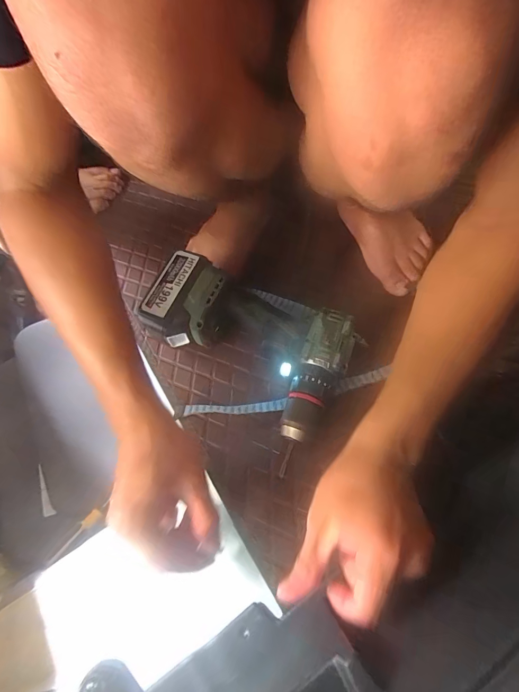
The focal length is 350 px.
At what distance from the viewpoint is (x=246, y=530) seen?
34.2 centimetres

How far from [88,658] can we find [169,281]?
39.3 cm

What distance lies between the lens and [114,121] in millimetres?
176

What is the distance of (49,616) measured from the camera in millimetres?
343

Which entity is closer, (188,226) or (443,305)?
(443,305)

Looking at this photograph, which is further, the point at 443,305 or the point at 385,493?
the point at 443,305

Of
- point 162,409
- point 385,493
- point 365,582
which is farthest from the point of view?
point 162,409

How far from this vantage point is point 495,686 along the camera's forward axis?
149 mm

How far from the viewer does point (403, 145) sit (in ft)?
0.561

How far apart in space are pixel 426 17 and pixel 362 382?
34.0 centimetres

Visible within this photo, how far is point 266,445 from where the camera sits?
394 mm

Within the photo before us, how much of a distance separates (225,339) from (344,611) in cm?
31.4

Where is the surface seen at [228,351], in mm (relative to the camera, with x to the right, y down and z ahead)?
(-40, 7, 450)

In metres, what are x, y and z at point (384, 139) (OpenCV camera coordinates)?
(0.061, -0.101, 0.170)

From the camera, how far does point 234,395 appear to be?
16.82 inches

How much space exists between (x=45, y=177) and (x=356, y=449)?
34.9cm

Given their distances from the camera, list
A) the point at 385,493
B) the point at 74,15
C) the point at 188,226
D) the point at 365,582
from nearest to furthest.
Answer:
the point at 74,15, the point at 365,582, the point at 385,493, the point at 188,226

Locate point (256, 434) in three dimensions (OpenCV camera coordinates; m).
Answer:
(-0.003, 0.102, 0.401)

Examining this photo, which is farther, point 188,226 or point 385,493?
point 188,226

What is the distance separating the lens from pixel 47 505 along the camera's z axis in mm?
464

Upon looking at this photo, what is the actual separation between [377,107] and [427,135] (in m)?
0.028

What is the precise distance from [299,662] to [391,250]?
46.6 centimetres

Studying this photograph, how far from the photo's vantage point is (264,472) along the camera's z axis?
0.376 metres
